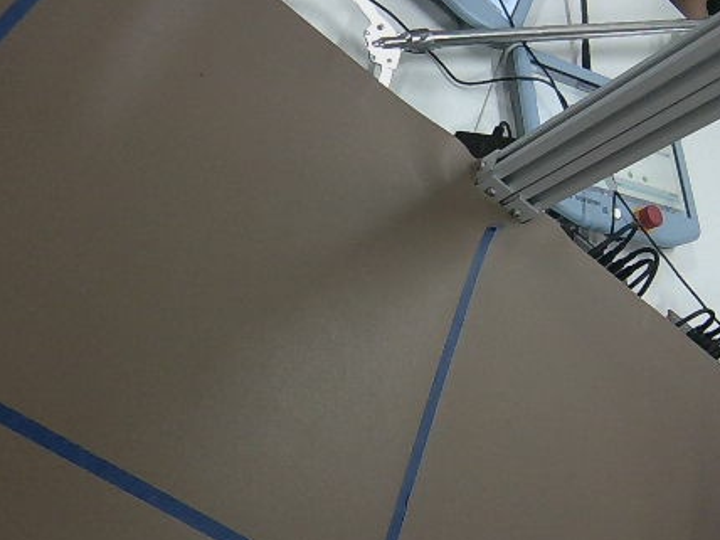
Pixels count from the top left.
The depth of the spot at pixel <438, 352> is 62.1 cm.
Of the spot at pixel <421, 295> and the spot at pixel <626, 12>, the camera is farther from the spot at pixel <626, 12>.
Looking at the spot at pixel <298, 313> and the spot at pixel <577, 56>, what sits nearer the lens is the spot at pixel <298, 313>.
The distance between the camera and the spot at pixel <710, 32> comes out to 52.9 cm.
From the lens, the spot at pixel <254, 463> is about 50.3 cm away.
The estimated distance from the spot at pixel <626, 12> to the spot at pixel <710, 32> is 70.7 cm.
